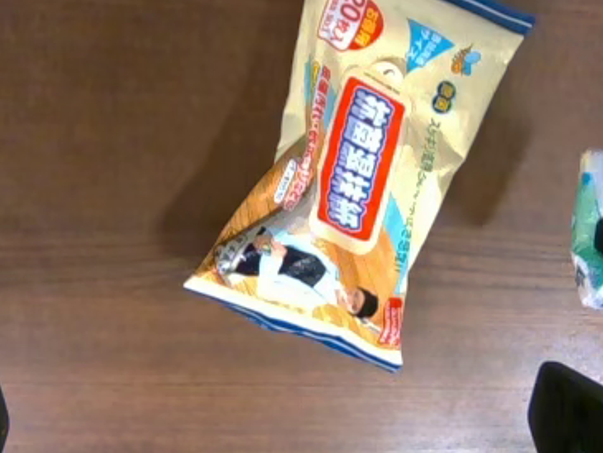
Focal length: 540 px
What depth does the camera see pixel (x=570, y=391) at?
87 mm
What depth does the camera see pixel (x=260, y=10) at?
314 mm
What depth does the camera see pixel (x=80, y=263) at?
320 mm
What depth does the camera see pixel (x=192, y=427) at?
343 mm
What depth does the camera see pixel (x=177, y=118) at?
316 mm
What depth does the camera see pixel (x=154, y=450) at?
342 mm
